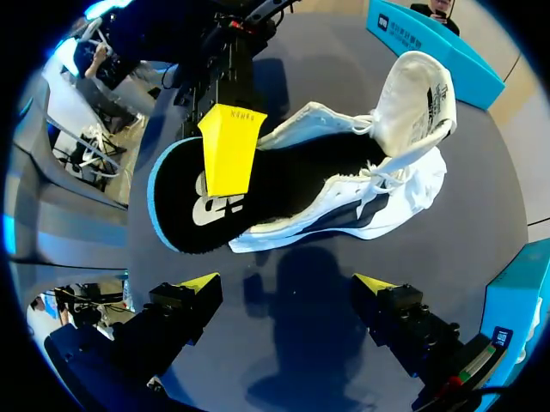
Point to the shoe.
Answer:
[412, 177]

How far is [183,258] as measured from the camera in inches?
8.55

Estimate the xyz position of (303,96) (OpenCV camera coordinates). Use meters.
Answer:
(0.028, -0.187, 0.251)

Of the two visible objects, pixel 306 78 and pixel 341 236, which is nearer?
pixel 341 236

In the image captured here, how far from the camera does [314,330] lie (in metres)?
0.180

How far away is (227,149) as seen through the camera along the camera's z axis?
7.2 centimetres

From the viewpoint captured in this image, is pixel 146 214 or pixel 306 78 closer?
pixel 146 214

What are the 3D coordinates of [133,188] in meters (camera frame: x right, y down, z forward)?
(-0.301, -0.045, 0.259)

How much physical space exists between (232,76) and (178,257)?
238mm

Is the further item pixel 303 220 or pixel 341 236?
pixel 341 236

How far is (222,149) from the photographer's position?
71 millimetres

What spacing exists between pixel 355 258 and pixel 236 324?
0.168m

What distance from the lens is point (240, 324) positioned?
19.1cm

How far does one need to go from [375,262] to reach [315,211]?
13.2 centimetres

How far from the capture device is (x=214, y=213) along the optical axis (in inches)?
3.43

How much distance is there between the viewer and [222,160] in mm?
73

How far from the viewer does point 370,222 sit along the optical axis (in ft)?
0.517

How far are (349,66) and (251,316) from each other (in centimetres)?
46.0
